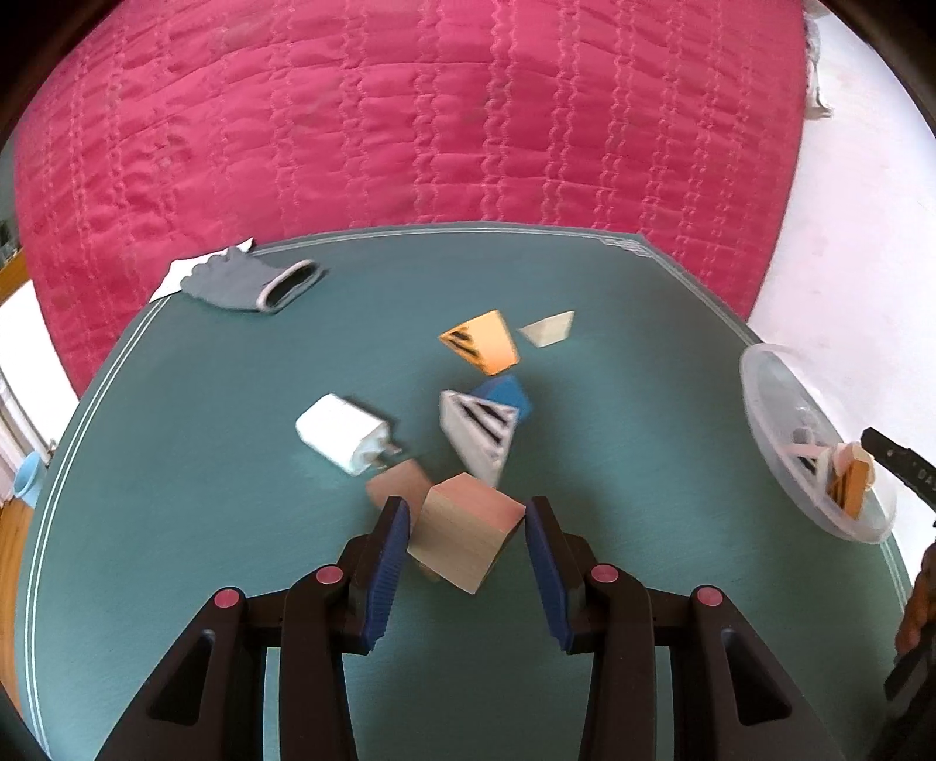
How far should the jaws open to grab the wooden cube at (466, 521)? Edge to edge, the wooden cube at (466, 521) spans 0.029 meters.
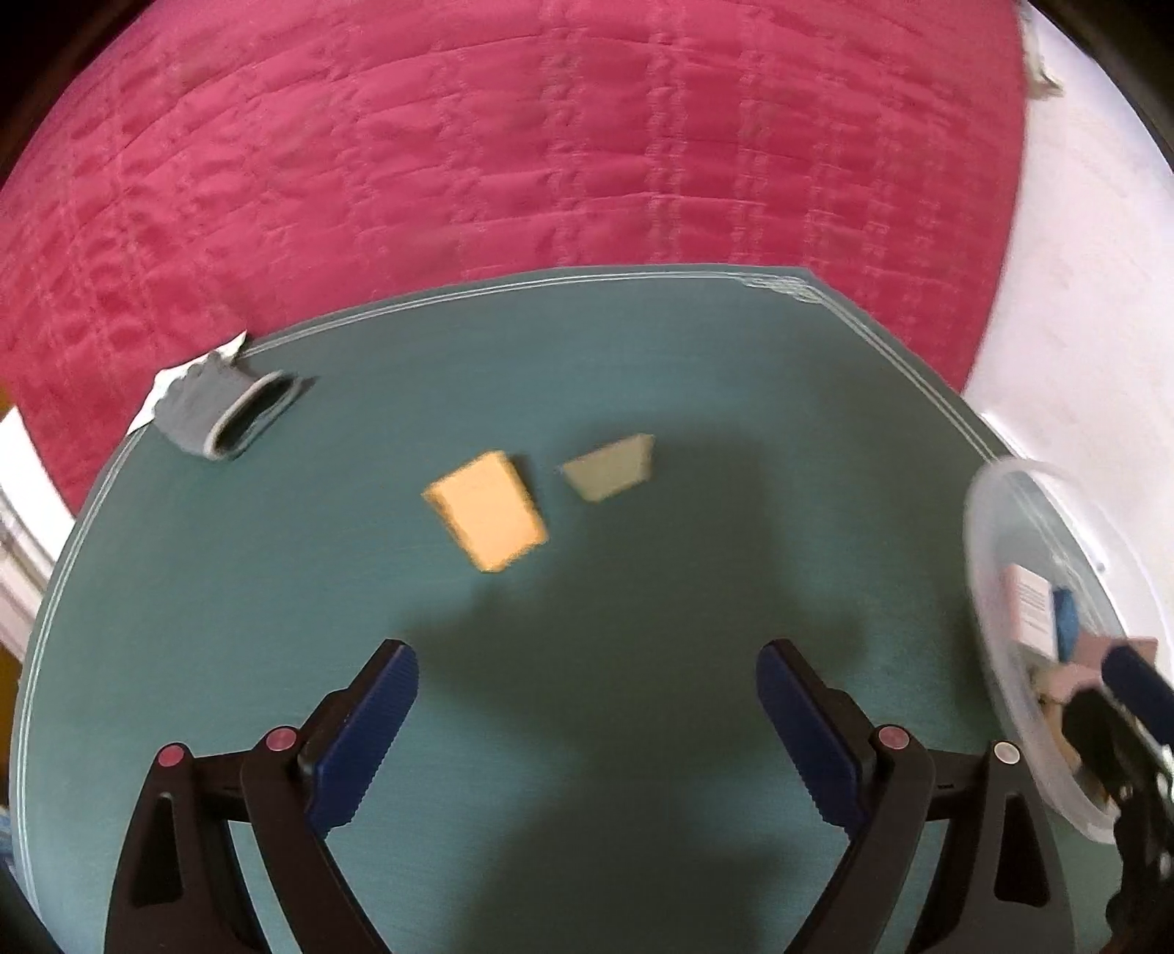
How far should the jaws open to grab the orange block at (483, 501)? Edge to edge, the orange block at (483, 501) spans 0.034 meters.
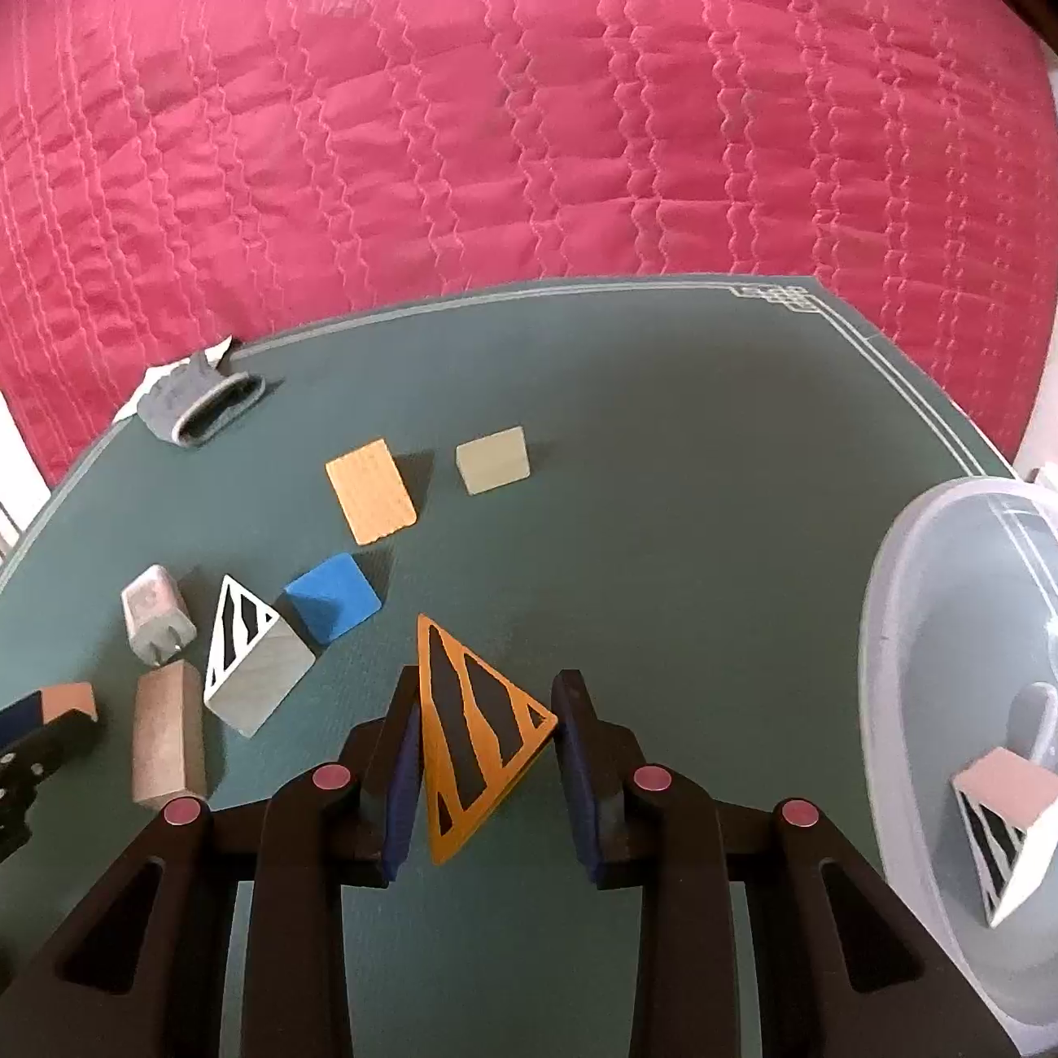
How far should the jaws open to grab the pale block at (493, 461)? Edge to edge, the pale block at (493, 461) spans 0.031 meters.
